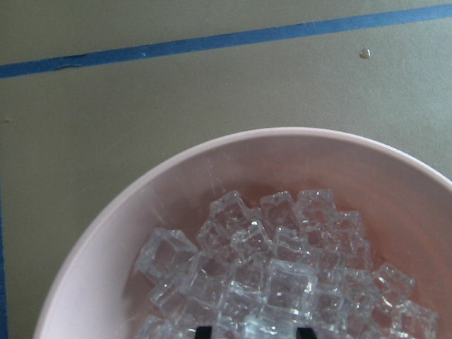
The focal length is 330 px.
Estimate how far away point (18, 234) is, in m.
0.22
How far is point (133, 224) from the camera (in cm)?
15.2
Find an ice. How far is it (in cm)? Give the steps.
Pixel: (167, 253)
Edges: (150, 278), (181, 231)
Apparent span = sqrt((181 - 150)**2 + (278 - 231)**2) = 56 px
Actual span ~ 3.0 cm
Distance from the camera = focal length * actual span / apparent span = 330 * 3.0 / 56 = 17.7 cm
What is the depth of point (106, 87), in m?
0.24
